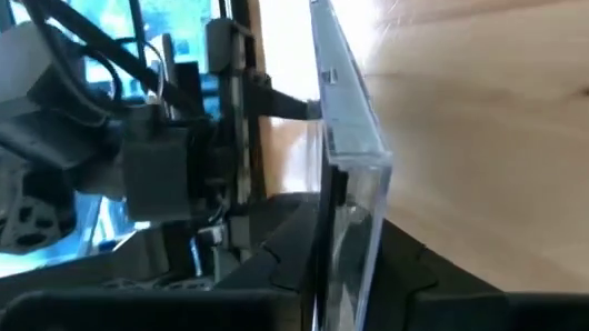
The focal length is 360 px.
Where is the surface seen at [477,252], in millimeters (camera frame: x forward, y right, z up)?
(169, 86, -41)

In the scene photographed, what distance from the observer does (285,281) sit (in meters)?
0.06

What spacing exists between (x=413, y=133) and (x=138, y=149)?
14.9 centimetres

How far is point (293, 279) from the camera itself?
6.2 centimetres

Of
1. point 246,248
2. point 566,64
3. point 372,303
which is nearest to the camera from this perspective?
point 372,303

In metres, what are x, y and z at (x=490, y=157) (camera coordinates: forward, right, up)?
(0.152, 0.084, 0.004)

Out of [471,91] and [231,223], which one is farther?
[231,223]

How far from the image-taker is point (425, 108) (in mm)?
182

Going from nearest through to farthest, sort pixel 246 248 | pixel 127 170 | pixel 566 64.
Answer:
pixel 566 64, pixel 127 170, pixel 246 248

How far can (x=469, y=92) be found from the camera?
15.5 centimetres

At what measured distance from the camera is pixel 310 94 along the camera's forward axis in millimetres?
300

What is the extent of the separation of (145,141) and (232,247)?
9.3 centimetres

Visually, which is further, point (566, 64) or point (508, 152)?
point (508, 152)

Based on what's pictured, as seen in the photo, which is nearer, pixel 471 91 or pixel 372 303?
pixel 372 303

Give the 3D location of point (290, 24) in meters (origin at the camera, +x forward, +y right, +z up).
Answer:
(0.314, -0.003, 0.124)

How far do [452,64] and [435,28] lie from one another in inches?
0.80

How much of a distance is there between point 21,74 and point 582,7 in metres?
0.26

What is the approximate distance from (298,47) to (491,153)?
201mm

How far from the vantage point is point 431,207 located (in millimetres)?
192

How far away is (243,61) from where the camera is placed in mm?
234

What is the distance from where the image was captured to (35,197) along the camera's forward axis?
0.813 ft

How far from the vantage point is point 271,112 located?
0.24 m

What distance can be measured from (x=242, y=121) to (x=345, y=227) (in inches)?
7.19
